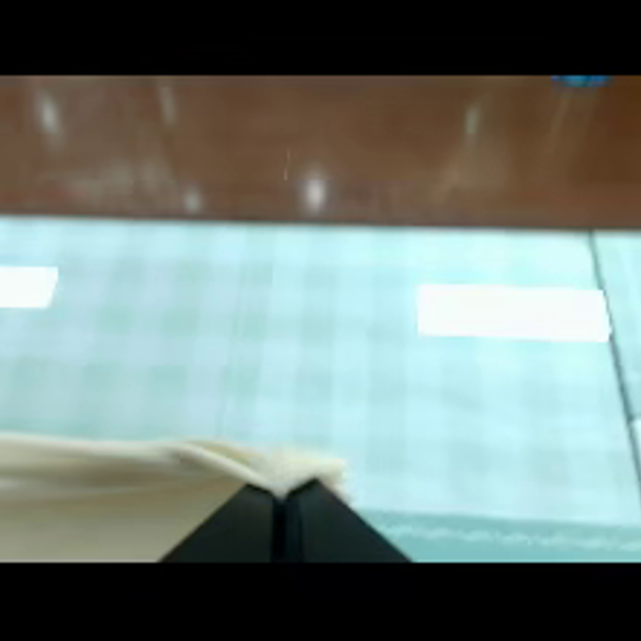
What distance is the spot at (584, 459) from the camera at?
68.0 centimetres

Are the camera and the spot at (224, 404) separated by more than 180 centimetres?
no

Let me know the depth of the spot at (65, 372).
73.4 centimetres

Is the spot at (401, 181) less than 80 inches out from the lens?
yes

